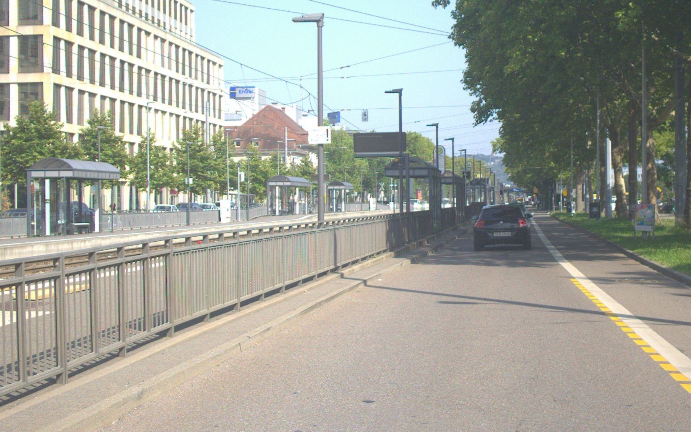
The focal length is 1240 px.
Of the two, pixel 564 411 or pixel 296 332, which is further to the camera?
pixel 296 332

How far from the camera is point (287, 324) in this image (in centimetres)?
1435

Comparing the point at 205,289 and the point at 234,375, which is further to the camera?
the point at 205,289

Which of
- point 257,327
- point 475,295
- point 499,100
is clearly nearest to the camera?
point 257,327

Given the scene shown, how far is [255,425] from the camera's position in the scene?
8415mm

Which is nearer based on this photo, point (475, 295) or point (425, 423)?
point (425, 423)

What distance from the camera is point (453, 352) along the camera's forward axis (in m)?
12.9

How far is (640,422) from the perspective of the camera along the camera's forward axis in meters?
8.89

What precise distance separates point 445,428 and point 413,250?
84.3ft

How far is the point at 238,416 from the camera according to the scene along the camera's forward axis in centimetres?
874

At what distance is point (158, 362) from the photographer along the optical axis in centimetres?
1074

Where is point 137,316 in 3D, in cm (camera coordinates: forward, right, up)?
(1069, -179, -86)

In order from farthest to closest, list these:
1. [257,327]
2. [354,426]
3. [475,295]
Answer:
[475,295], [257,327], [354,426]

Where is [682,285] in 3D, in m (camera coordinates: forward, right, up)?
(23.47, 6.34, -1.31)

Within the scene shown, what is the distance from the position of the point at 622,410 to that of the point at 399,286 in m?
13.3

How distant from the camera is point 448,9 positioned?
1505 inches

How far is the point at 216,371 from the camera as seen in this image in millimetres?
10790

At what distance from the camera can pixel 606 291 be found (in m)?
21.9

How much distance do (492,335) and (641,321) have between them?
10.5 feet

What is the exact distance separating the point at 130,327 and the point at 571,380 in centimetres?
390

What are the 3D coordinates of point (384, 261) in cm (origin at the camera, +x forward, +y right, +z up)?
(2771, 86, -100)

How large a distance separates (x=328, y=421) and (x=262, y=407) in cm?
76

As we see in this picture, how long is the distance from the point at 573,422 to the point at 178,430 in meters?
2.81
